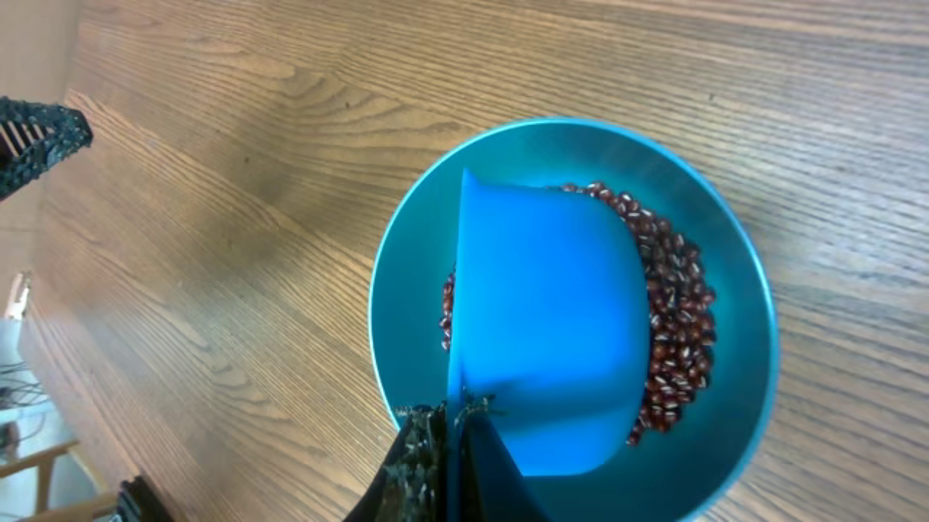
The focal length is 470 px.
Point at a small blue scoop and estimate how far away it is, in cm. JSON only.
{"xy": [549, 321], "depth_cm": 10.0}
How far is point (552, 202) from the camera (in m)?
0.12
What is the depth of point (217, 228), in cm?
46.8
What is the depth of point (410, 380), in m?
0.24
